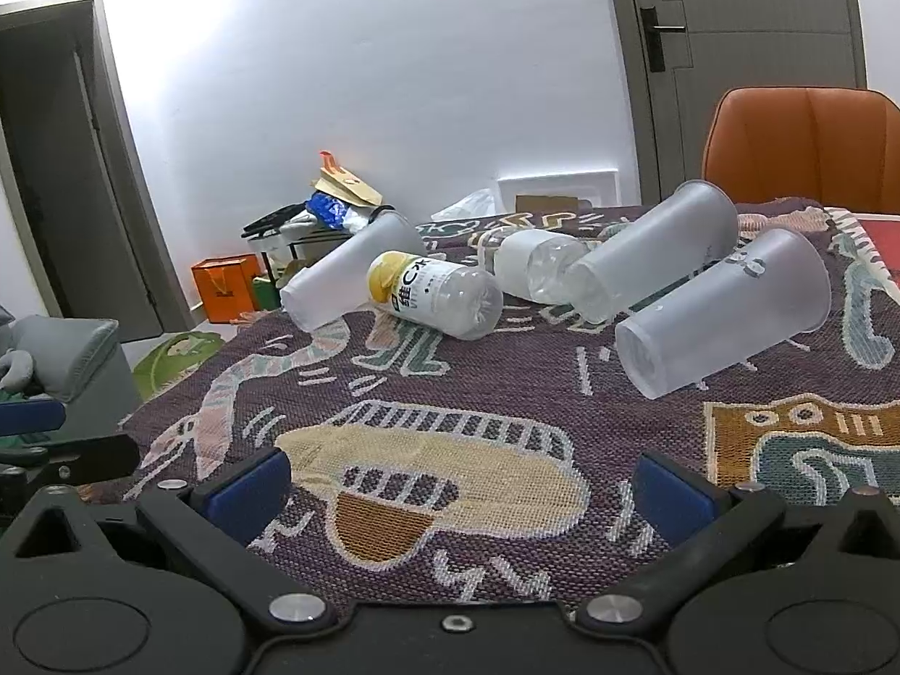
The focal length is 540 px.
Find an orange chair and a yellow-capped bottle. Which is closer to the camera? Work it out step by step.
Orange chair: at (822, 150), depth ≈ 76.2 cm
Yellow-capped bottle: at (434, 295), depth ≈ 44.1 cm
Compare the depths: 44.1 < 76.2
Closer to the camera: yellow-capped bottle
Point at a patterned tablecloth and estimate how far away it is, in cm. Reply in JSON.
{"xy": [442, 467], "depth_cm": 31.7}
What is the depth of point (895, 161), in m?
0.671
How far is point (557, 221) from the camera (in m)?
0.711
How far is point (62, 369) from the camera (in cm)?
132.3
